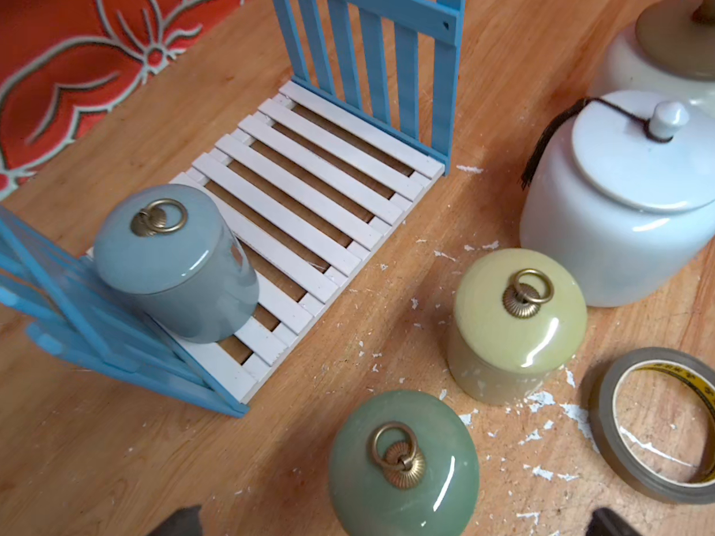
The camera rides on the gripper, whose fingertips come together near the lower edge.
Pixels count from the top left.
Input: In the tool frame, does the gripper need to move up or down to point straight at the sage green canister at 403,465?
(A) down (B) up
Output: A
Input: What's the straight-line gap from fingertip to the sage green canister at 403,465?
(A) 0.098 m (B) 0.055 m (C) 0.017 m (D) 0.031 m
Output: A
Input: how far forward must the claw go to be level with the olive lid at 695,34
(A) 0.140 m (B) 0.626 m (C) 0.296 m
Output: C
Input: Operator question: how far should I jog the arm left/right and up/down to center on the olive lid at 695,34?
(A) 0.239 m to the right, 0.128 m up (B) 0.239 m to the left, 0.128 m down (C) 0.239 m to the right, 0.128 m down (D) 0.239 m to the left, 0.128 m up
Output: A
